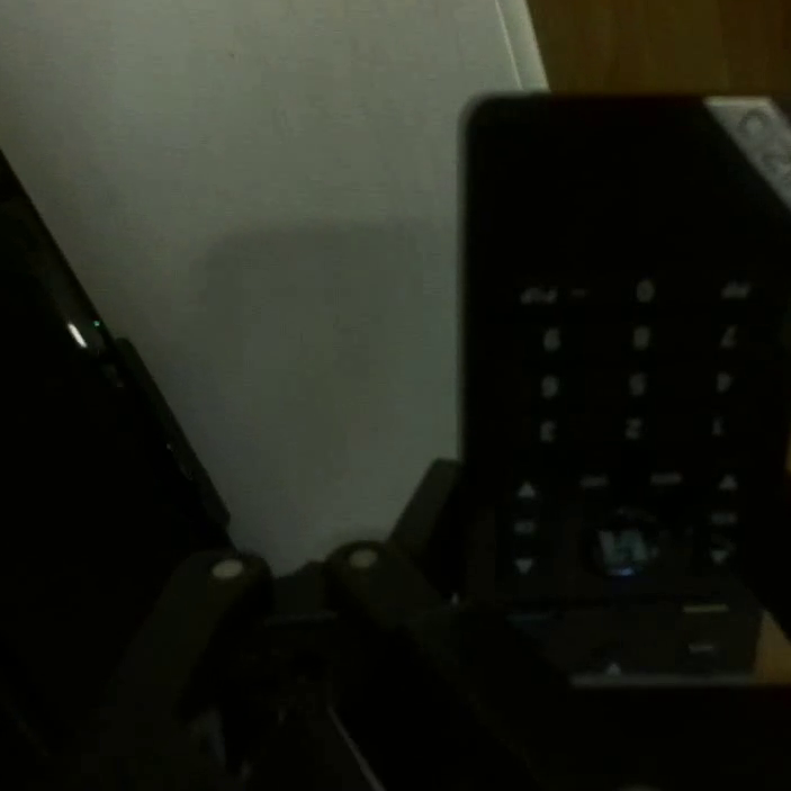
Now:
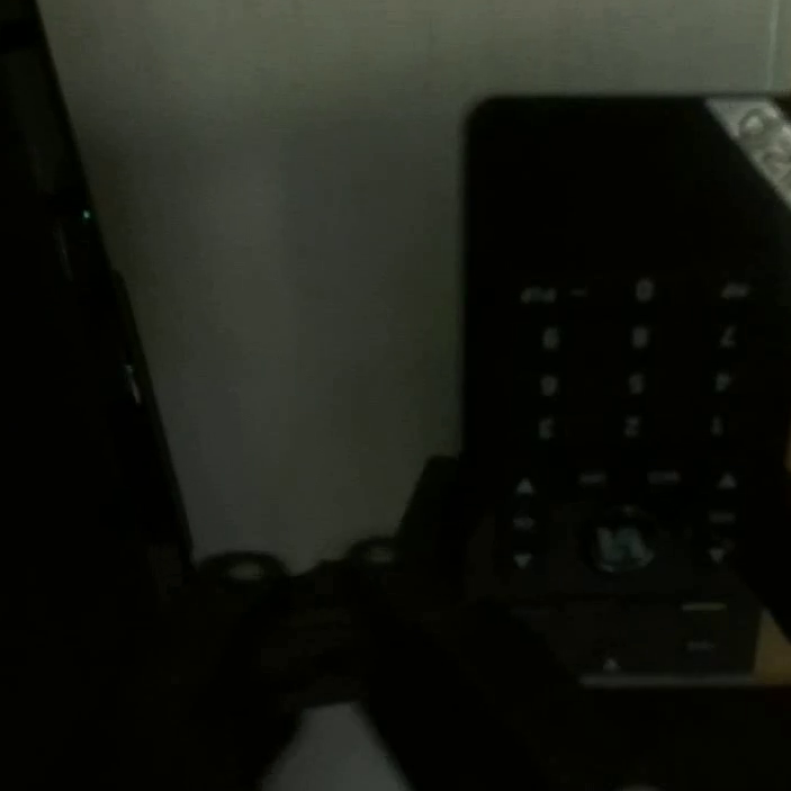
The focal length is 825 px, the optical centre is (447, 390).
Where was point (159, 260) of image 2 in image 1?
[151, 329]
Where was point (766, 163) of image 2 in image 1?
moved
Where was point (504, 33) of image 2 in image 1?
[325, 114]
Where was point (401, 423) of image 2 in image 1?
[343, 396]
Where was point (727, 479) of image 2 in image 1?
moved
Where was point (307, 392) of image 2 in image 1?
[274, 391]
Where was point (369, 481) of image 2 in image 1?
[335, 442]
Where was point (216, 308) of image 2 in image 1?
[197, 351]
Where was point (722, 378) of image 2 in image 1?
moved
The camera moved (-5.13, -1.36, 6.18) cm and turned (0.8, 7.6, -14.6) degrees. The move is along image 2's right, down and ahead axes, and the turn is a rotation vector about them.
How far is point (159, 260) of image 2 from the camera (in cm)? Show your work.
Same point in image 1: (151, 329)
Lens distortion: small
Corrected for the turn = (151, 329) rotated by (-0.8, -7.6, 14.6) degrees = (48, 246)
Disparity in x = 48 - 159 = -111 px
Pixels from centre = 48 - 447 = -399 px
Depth = (focal length * move right - pixels from centre * move ahead) / disparity = (825 * (-5.13) - (-399) * 6.18) / (-111) = (-4232.25 - (-2465.82)) / (-111) = -1766.43 / (-111) = 15.9 cm
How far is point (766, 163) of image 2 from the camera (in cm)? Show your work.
Same point in image 1: it moved, so can't triangulate
Depth ~ 13.2 cm
